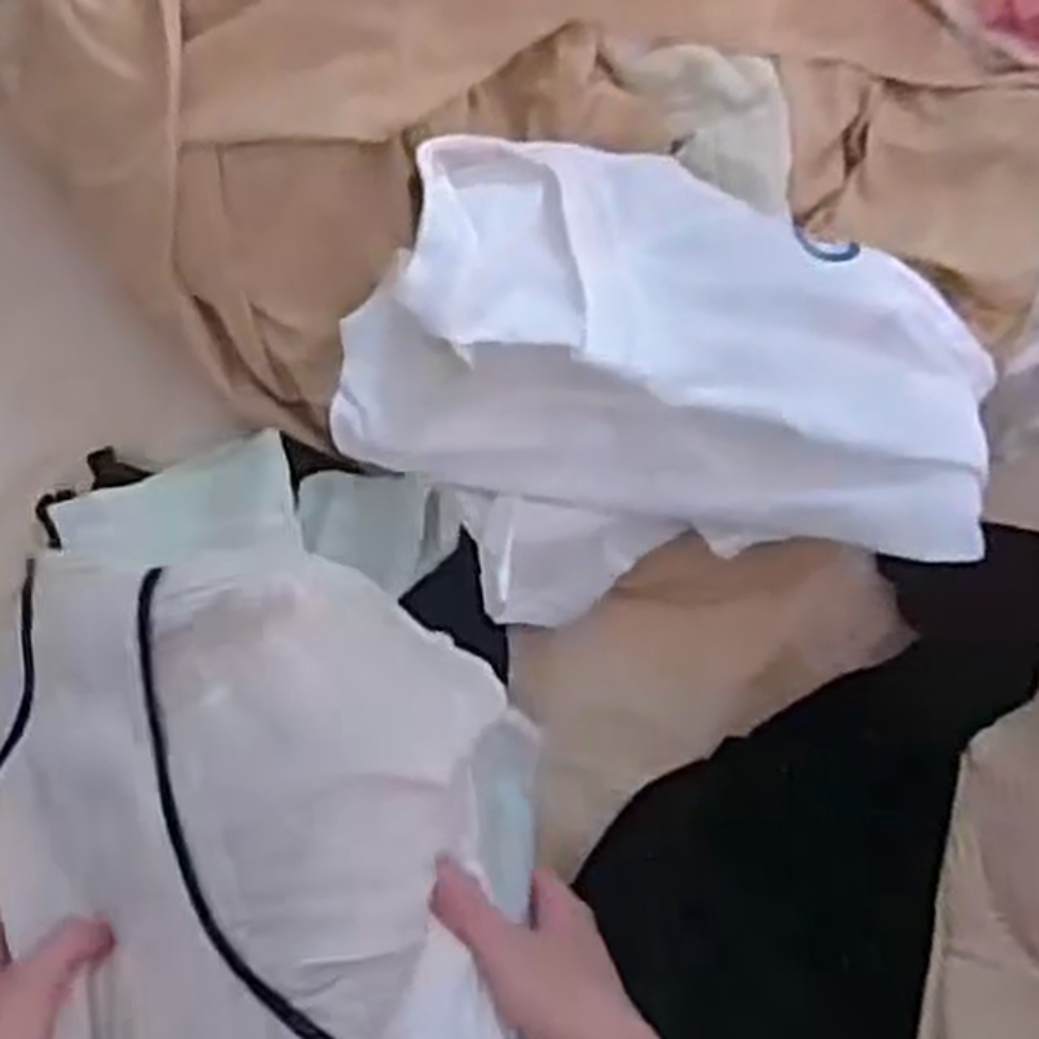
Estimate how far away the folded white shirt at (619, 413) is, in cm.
57.5
